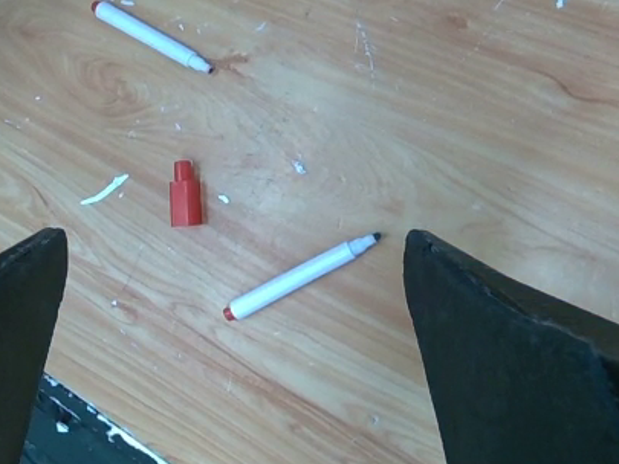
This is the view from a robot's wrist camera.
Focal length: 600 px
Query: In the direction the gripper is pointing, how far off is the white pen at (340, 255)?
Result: 6.5 cm.
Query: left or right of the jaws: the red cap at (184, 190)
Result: Left.
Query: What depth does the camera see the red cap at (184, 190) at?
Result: 30.3 cm.
